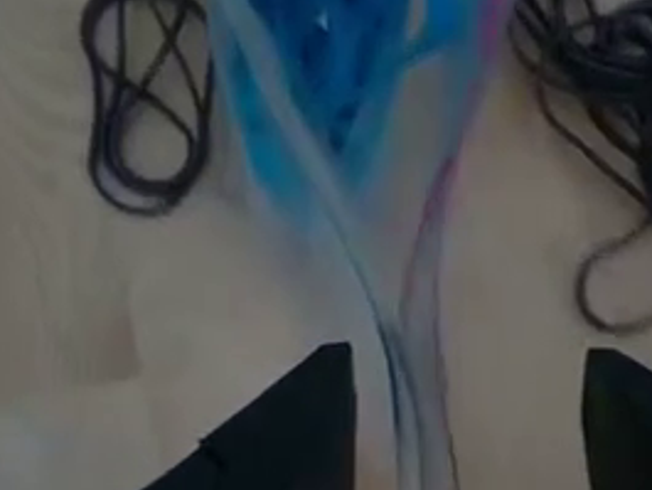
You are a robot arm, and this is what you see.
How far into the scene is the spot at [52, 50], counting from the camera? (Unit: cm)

about 23.5 cm

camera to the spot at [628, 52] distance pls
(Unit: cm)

about 23.4 cm

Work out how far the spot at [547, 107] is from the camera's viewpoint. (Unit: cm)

about 23.3 cm

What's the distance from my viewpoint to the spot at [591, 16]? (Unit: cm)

about 24.0 cm

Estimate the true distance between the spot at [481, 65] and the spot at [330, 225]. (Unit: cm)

about 6.7 cm

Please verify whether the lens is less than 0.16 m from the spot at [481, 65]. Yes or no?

no

